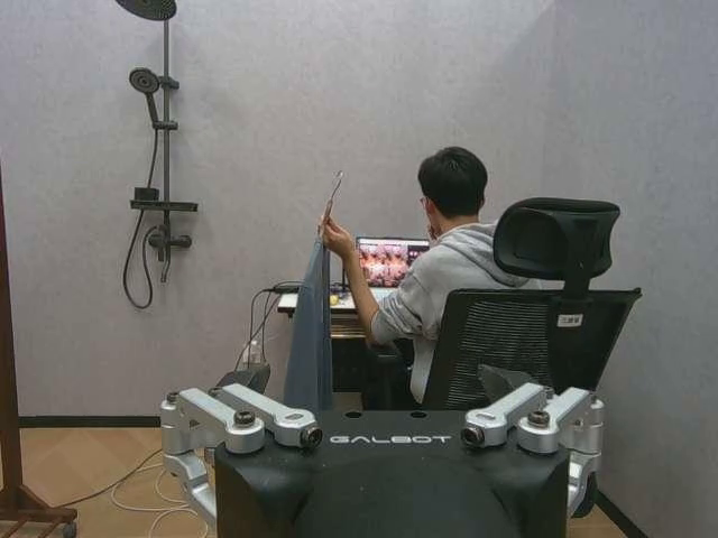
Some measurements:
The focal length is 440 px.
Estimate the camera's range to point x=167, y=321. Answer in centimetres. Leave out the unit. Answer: 216.2
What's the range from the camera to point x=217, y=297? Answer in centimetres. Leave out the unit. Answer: 216.7
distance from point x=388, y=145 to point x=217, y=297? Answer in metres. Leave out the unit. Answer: 1.127
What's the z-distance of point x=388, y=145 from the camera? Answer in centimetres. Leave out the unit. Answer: 214.6
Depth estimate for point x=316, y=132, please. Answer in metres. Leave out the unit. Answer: 2.111
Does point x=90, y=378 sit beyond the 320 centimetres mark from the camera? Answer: Nope
